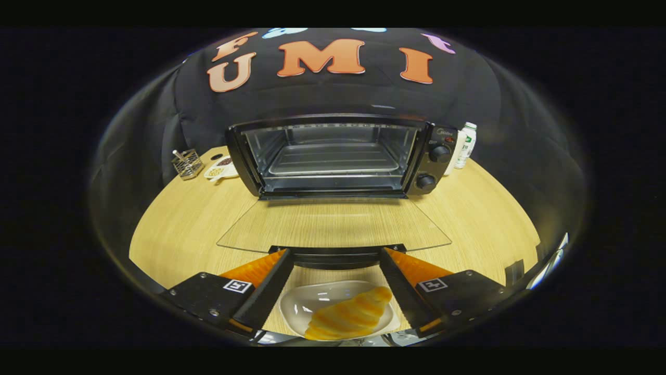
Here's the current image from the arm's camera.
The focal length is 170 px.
what is distance of the white plate near x=307, y=302 to the camera
Report lengths in centimeters. Number only. 18.5
I want to know how far the black toaster oven near x=333, y=156 is from the camera. Report lengths in centimeters. Number only. 37.4
How far back from the lens is point x=352, y=159, in centimeters? Number only. 36.1
Depth of point x=430, y=107 minus depth of point x=280, y=216, in centimeters? Number only. 40.3
What's the camera's distance to point x=351, y=237, in centimeters? Number only. 28.5
Quick one: depth of point x=461, y=98, in centimeters? Number only. 63.3
Using depth, how far is the black toaster oven near x=333, y=156 from the white plate near x=307, y=302, in centimeters? Number only. 32.9
What's the difference between how far point x=461, y=184 is and how far point x=233, y=248 is from the camera, in centimeters? Number only. 14.4
